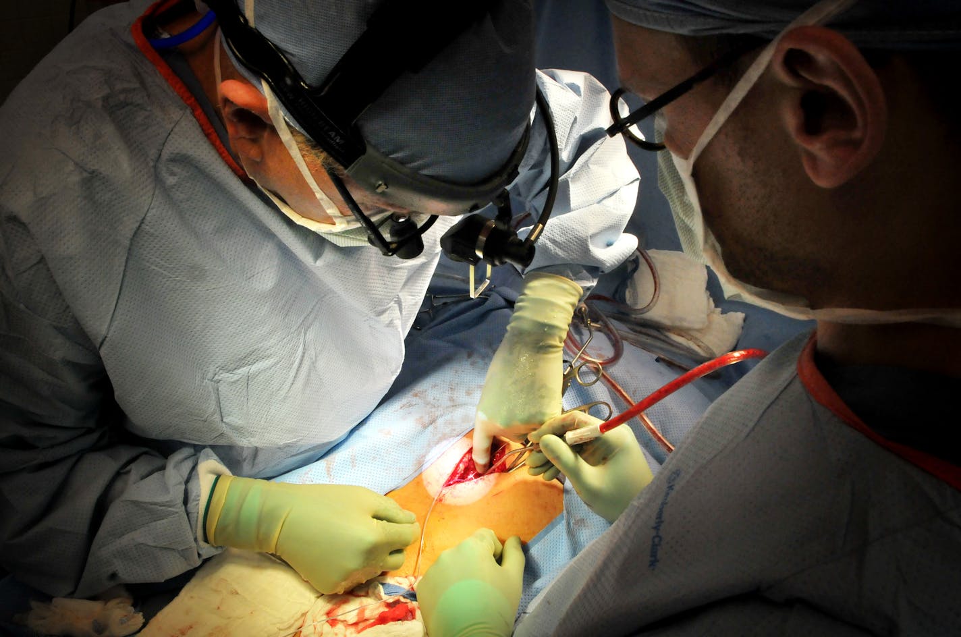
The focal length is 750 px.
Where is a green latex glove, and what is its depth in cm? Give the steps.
Position in the image: (312, 528)
Opposite edges: (208, 508), (407, 545)
Size in the image = sqrt((407 - 208)^2 + (545 - 508)^2) = 202 px
Physical size: about 18.0 cm
Depth = focal length * physical size / size in the image = 750 * 18.0 / 202 = 66.8 cm
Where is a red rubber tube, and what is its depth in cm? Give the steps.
Position in the image: (680, 384)
Opposite edges: (602, 426), (763, 349)
Size in the image = sqrt((763 - 602)^2 + (426 - 349)^2) = 178 px
Physical size: about 14.9 cm
Depth = focal length * physical size / size in the image = 750 * 14.9 / 178 = 62.8 cm
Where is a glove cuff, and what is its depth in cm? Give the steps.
Position in the image: (238, 514)
Opposite edges: (228, 476), (248, 548)
Size in the image = sqrt((248 - 228)^2 + (548 - 476)^2) = 75 px
Physical size: about 6.6 cm
Depth = focal length * physical size / size in the image = 750 * 6.6 / 75 = 66.0 cm
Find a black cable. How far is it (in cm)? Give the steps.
Position in the image: (553, 167)
Opposite edges: (534, 241), (539, 90)
Size in the image = sqrt((539 - 534)^2 + (241 - 90)^2) = 151 px
Physical size: about 13.3 cm
Depth = focal length * physical size / size in the image = 750 * 13.3 / 151 = 66.1 cm
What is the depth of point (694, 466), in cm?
49.4
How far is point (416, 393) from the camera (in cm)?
83.5
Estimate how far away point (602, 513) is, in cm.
68.8
